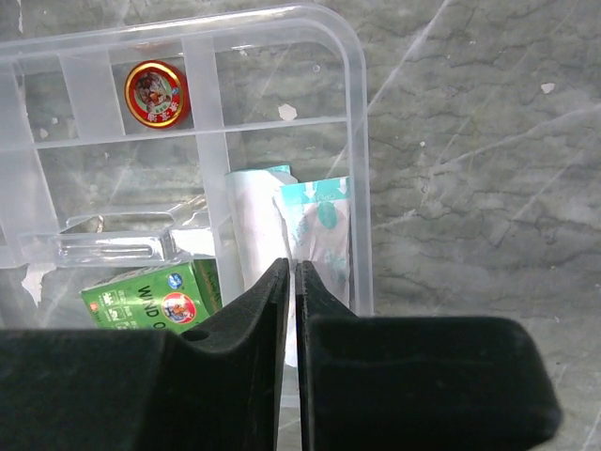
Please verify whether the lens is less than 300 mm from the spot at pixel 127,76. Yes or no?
yes

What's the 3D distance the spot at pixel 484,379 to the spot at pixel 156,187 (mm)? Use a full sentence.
The Euclidean distance from the spot at pixel 484,379 to the spot at pixel 156,187 measures 161 mm.

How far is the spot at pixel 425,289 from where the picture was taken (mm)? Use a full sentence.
The distance from the camera to the spot at pixel 425,289 is 164 mm.

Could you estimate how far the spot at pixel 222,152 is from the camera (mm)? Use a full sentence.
The estimated depth of the spot at pixel 222,152 from the camera is 156 mm.

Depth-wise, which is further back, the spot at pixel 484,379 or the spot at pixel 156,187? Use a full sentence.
Of the spot at pixel 484,379 and the spot at pixel 156,187, the one sitting further away is the spot at pixel 156,187.

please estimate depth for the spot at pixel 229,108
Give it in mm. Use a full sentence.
Seen from the camera, the spot at pixel 229,108 lies at a depth of 151 mm.

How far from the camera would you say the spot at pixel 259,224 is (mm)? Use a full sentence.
The image puts the spot at pixel 259,224 at a depth of 161 mm.

